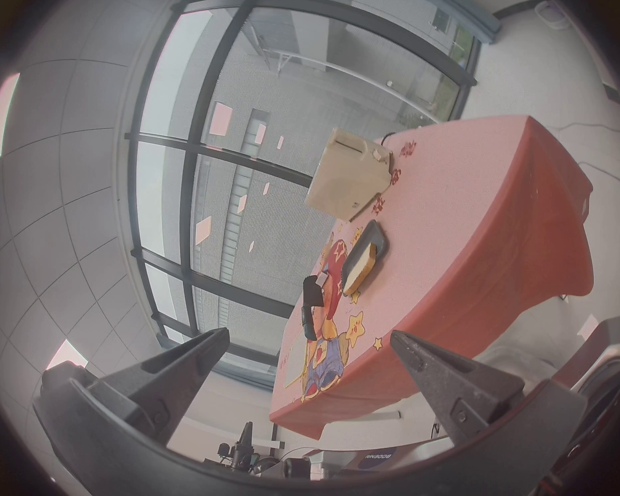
**Range to the surface at (246, 169)?**
1.33 metres.

**I need to know which is nearer the camera, the surface at (465, 266) or the surface at (265, 399).**
The surface at (465, 266).

**distance the surface at (214, 190) and the surface at (246, 169)**
0.38 metres.

**Report the depth value at the surface at (203, 273).**
1.94 metres.

**distance camera the surface at (387, 148)**
0.38 metres.

**how far away is the surface at (214, 190) from the camera in this shot**
1.43 metres.

